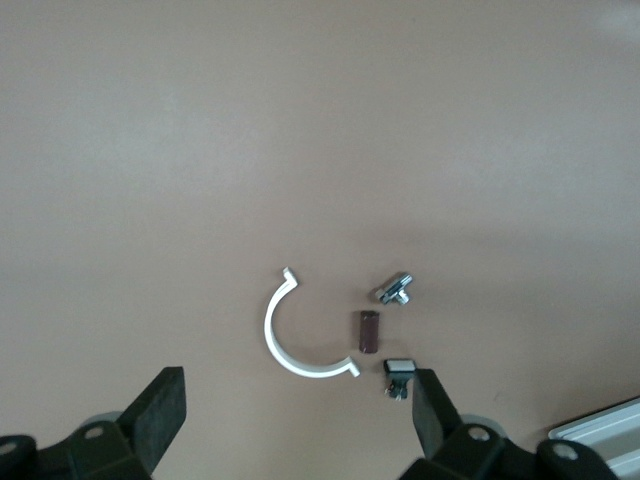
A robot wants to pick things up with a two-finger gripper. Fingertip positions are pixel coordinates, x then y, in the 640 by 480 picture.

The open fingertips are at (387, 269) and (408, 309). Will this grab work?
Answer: Yes

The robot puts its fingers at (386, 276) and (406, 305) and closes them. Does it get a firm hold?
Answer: Yes

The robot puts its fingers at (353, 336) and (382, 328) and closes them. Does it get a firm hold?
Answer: Yes

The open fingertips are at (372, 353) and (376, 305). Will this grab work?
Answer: Yes

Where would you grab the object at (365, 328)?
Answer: [[353, 329], [382, 330]]

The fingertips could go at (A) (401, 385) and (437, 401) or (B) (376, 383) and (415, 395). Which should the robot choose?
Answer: B

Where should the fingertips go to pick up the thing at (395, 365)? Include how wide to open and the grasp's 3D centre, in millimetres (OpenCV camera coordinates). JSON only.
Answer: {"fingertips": [[378, 377], [410, 377]], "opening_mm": 53, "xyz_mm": [114, 213, 619]}

